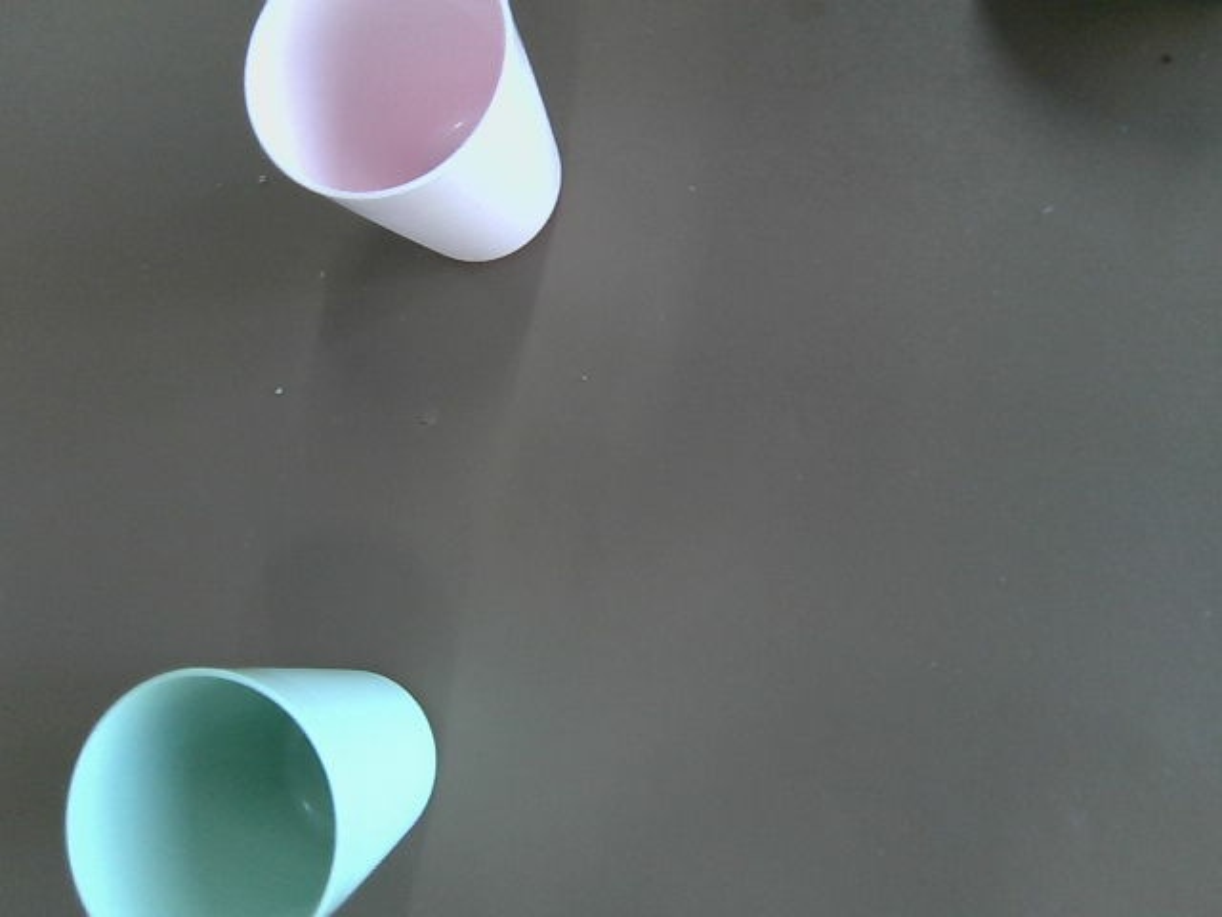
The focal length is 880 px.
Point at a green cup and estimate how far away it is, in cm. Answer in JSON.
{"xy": [239, 793], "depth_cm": 27.3}
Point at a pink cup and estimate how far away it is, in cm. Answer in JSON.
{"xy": [411, 127], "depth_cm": 30.0}
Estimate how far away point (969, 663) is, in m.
0.259
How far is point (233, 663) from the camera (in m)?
0.310
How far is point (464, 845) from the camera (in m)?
0.285
